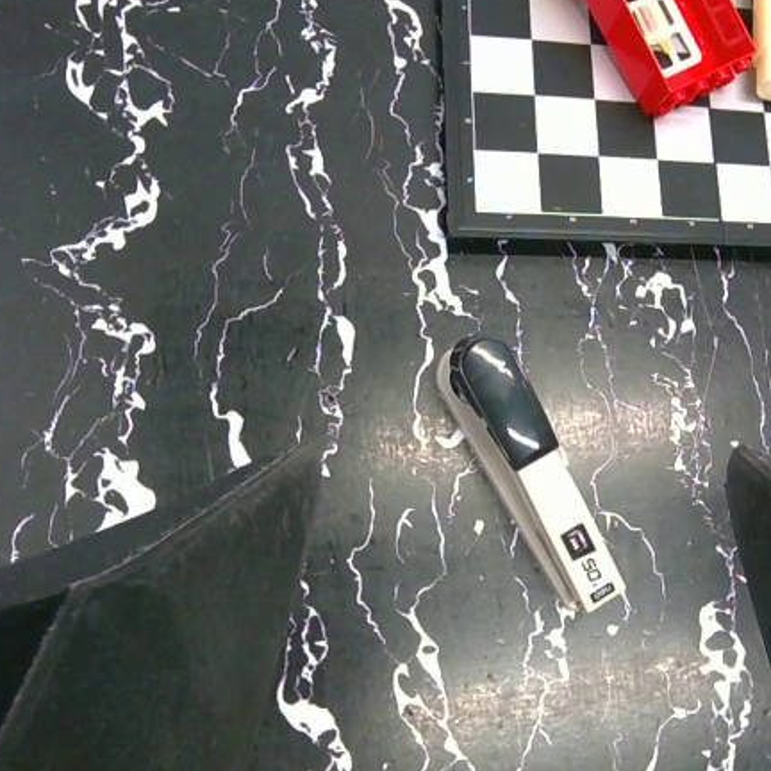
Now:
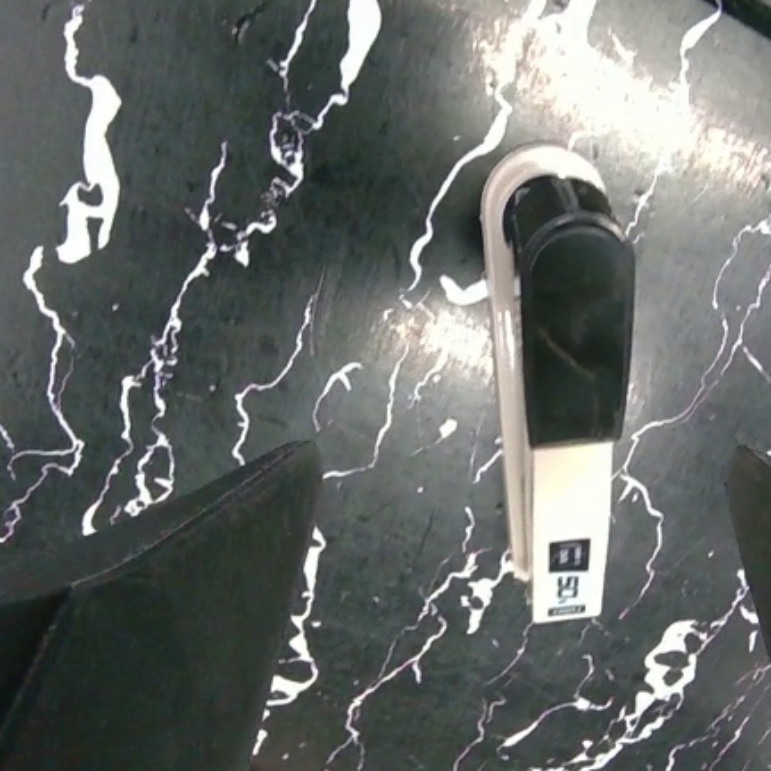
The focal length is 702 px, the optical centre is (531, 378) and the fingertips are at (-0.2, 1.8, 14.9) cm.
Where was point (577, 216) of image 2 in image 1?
[476, 339]
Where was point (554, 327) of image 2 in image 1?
[489, 394]
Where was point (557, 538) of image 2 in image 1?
[563, 531]
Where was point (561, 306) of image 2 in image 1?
[488, 382]
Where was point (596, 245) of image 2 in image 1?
[489, 347]
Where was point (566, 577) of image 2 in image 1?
[586, 561]
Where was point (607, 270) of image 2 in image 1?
[503, 355]
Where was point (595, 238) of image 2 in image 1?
[489, 343]
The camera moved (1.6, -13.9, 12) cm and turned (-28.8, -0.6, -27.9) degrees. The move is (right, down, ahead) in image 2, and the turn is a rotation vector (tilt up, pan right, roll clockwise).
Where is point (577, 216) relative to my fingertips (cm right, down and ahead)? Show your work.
Match in image 1: (476, 339)
Lens distortion: small
Without the rotation = (476, 339) rotated by (28.8, 0.6, 27.9) degrees = (600, -69)
Shift in y = -69 - 216 = -285 px
Pixels from centre = -69 - 378 = -447 px
Depth = (focal length * move down - pixels from centre * move ahead) / shift = (702 * (-13.9) - (-447) * 12) / (-285) = (-9757.8 - (-5364)) / (-285) = -4393.8 / (-285) = 15.4 cm
Right of the camera = (x - centre x) * depth / focal length = (577 - 531) * 15.4 / 702 = 1.0 cm
Down from the camera = (y - centre y) * depth / focal length = (216 - 378) * 15.4 / 702 = -3.6 cm
From the fingertips = (right, down, depth) - fingertips = (1.0, -3.6, 15.4) - (-0.2, 1.8, 14.9) = (1.2, -5.4, 0.5) cm
Between the fingers? no
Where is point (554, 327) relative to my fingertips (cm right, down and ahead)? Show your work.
Match in image 1: (489, 394)
Lens distortion: small
Without the rotation = (489, 394) rotated by (28.8, 0.6, 27.9) degrees = (582, 5)
Shift in y = 5 - 327 = -322 px
Pixels from centre = 5 - 378 = -373 px
Depth = (focal length * move down - pixels from centre * move ahead) / shift = (702 * (-13.9) - (-373) * 12) / (-322) = (-9757.8 - (-4476)) / (-322) = -5281.8 / (-322) = 16.4 cm
Right of the camera = (x - centre x) * depth / focal length = (554 - 531) * 16.4 / 702 = 0.5 cm
Down from the camera = (y - centre y) * depth / focal length = (327 - 378) * 16.4 / 702 = -1.2 cm
From the fingertips = (right, down, depth) - fingertips = (0.5, -1.2, 16.4) - (-0.2, 1.8, 14.9) = (0.7, -3.0, 1.5) cm
Between the fingers? no
